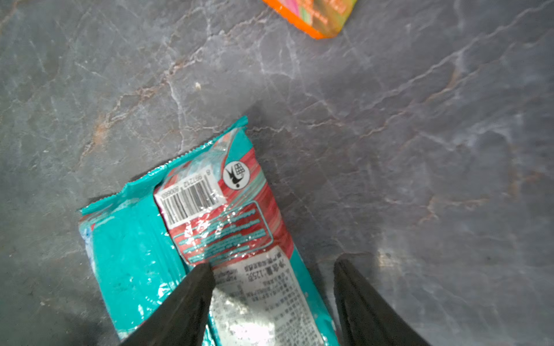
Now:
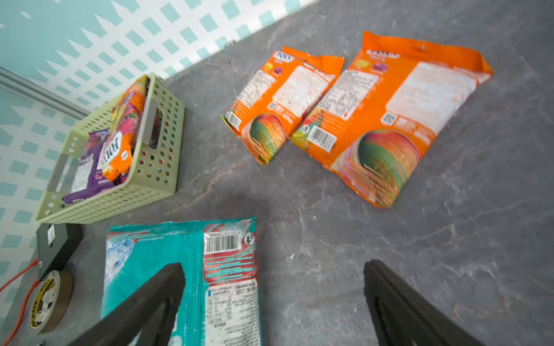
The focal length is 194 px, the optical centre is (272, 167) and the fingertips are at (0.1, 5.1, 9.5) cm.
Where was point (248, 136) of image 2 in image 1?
out of view
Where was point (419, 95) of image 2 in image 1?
out of view
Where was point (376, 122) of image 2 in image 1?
out of view
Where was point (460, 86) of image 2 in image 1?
out of view
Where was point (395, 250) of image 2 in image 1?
[344, 122]
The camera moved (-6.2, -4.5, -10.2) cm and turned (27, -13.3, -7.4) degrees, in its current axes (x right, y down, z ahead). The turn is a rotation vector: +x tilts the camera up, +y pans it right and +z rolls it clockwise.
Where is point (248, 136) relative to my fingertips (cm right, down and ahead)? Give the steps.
In image 1: out of view, so can't triangulate
Depth by eye: about 29.0 cm
Right of the camera: about -3.6 cm
Down from the camera: about -4.4 cm
From the fingertips = (right, down, depth) - fingertips = (-3.6, -4.4, 29.0) - (0.1, 5.1, 9.5) = (-3.7, -9.5, 19.5) cm
Between the fingers? no
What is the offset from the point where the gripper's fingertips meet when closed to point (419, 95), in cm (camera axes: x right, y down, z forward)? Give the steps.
In image 1: out of view, so can't triangulate
Depth by eye: about 20.0 cm
Right of the camera: about 15.2 cm
Down from the camera: about -7.0 cm
From the fingertips = (right, down, depth) - fingertips = (15.2, -7.0, 20.0) - (0.1, 5.1, 9.5) = (15.1, -12.1, 10.5) cm
Between the fingers? no
